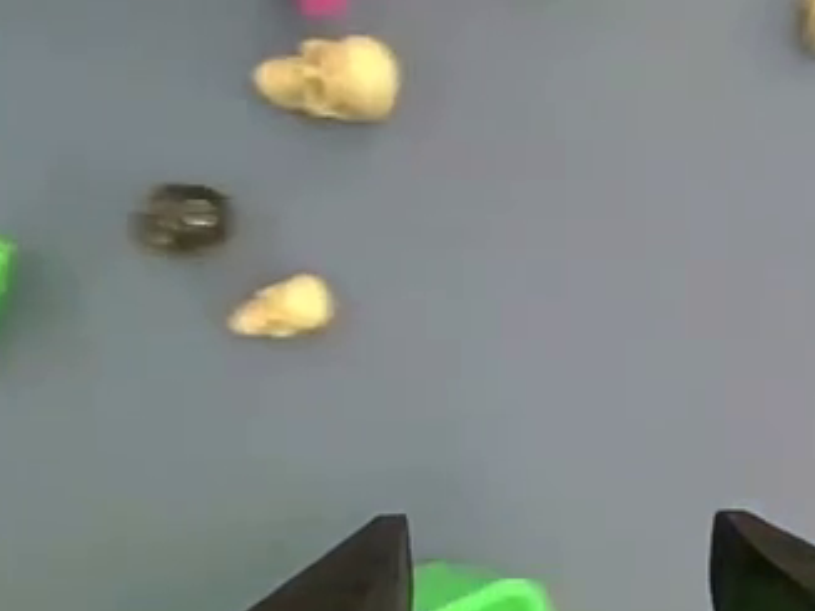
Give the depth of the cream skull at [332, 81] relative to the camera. 198 mm
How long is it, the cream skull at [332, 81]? 36 mm
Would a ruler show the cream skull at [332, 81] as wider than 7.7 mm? yes
